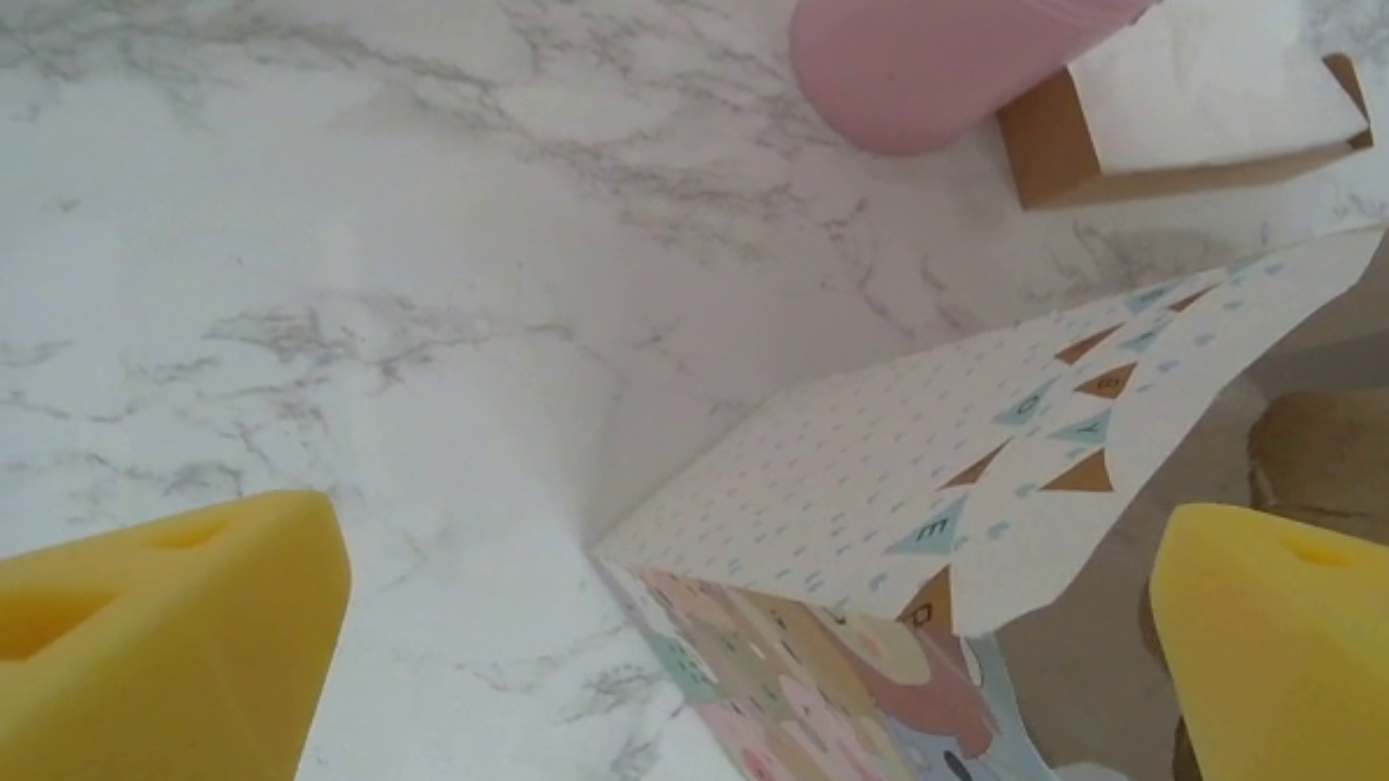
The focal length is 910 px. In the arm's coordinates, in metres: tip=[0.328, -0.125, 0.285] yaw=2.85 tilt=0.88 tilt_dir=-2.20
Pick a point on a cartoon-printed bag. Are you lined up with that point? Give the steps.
Cartoon-printed bag: at (889, 590)
Where the gripper would land if lowered straight down: (482, 541)
Error right in the image ≈ 0.043 m
Error up in the image ≈ -0.007 m
Image right, in the arm's axes = (cos(yaw), sin(yaw)) = (cos(2.85), sin(2.85)) = (-0.958, 0.287)
Image up, in the arm's axes = (-sin(yaw), cos(yaw)) = (-0.287, -0.958)
Move = error right · image right + error up · image up = 0.043 · (-0.958, 0.287) + (-0.007) · (-0.287, -0.958) = (-0.039, 0.019) m
New position = tip + move = (0.328, -0.125) + (-0.039, 0.019) = (0.289, -0.106) m
Distance to move = √((-0.039)² + 0.019²) = 0.043 m
Lined up (within 0.02 m)? 0.043 ≥ 0.02, so no
